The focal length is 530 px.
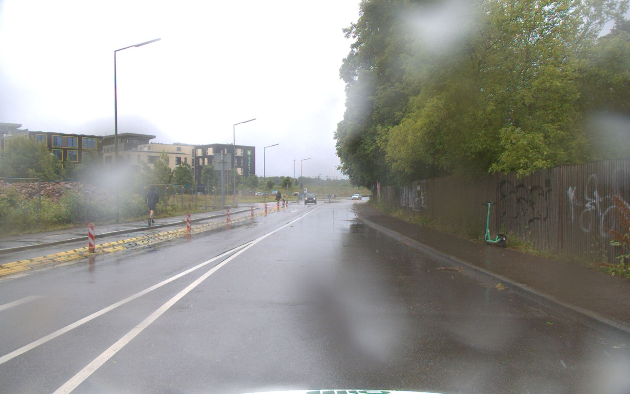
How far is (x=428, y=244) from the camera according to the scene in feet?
49.6

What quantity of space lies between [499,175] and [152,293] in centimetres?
1194

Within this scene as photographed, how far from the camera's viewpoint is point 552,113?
14259 millimetres

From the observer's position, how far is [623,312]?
21.6 ft

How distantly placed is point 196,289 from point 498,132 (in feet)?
36.3

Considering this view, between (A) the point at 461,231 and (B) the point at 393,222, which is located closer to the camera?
(A) the point at 461,231

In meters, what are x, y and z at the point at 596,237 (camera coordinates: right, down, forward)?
(5.67, 0.85, 10.89)

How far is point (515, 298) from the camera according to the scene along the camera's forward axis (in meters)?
8.03

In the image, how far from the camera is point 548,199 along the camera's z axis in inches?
521

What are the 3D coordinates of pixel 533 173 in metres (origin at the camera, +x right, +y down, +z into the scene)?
(5.66, -0.50, 14.09)

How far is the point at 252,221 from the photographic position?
1404 inches

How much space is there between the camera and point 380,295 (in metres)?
8.03

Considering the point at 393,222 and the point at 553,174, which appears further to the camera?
the point at 393,222

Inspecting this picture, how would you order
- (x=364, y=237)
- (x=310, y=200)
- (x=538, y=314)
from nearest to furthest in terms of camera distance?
(x=538, y=314) < (x=364, y=237) < (x=310, y=200)

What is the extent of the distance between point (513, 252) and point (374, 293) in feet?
19.6

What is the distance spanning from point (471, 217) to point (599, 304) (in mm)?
10400

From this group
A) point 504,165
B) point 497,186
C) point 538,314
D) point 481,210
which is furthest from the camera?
point 481,210

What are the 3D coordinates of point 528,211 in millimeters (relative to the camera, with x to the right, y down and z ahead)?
(5645, 454, 14386)

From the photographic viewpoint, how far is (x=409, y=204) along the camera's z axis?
3131cm

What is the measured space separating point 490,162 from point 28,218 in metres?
17.1

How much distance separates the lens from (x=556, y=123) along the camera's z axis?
46.4ft

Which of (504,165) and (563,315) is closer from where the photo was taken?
(563,315)

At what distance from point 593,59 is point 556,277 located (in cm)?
968
